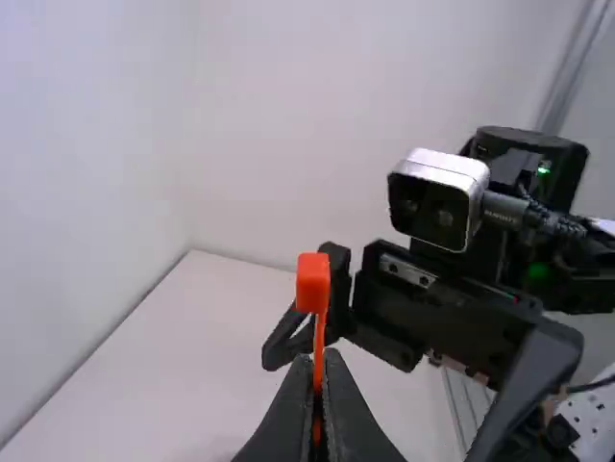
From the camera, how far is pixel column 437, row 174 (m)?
0.170m.
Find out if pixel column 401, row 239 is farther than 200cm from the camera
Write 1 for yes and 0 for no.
0
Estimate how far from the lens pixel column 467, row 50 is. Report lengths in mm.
774mm.
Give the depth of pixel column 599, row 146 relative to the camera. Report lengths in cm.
79.5cm.
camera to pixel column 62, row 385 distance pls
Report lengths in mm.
617mm.
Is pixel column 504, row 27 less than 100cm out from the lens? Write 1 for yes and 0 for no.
1
